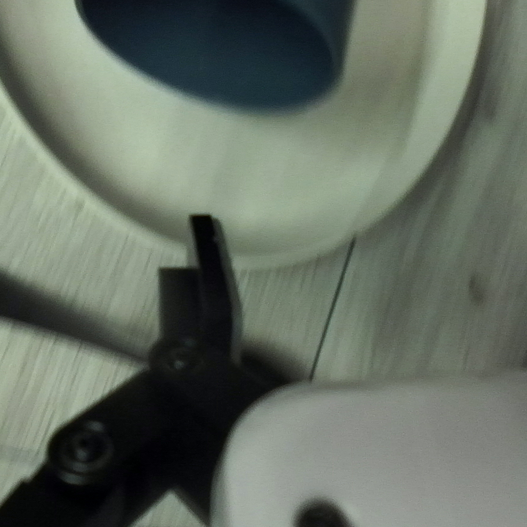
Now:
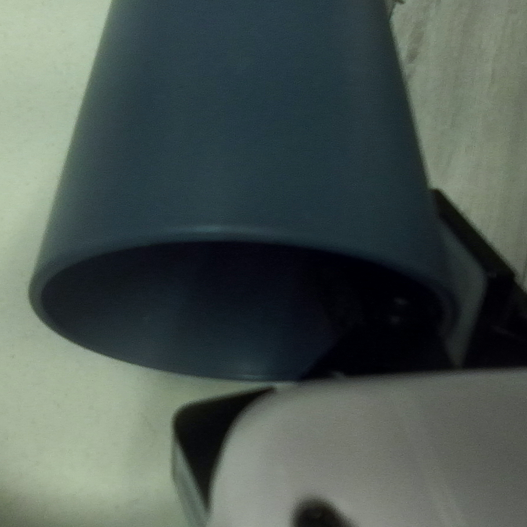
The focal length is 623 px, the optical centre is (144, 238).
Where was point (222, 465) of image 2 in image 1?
on the gripper
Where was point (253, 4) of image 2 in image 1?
out of view
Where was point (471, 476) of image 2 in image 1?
on the gripper
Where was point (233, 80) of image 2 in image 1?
out of view
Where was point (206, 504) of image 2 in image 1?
on the gripper
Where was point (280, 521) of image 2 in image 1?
on the gripper
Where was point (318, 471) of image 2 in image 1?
on the gripper
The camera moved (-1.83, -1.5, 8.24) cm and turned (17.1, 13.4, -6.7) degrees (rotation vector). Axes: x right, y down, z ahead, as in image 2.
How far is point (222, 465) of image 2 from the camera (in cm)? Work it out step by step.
Same point in image 1: it moves with the camera, so can't triangulate
Depth ≈ 8.0 cm
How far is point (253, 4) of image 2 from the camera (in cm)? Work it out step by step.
Same point in image 1: out of view, so can't triangulate
Depth ≈ 10.8 cm
